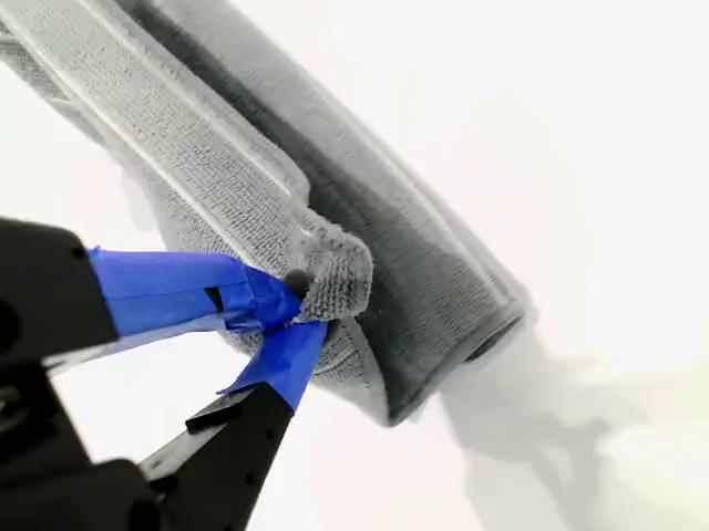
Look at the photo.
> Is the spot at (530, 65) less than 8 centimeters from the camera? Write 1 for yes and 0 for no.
0
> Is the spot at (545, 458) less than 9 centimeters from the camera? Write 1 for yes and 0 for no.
0
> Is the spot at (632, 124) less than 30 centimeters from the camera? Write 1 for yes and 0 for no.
1
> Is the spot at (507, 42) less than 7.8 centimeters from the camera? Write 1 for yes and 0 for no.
0
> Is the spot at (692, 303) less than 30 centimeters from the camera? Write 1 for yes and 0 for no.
1
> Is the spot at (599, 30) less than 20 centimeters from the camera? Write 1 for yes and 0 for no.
1
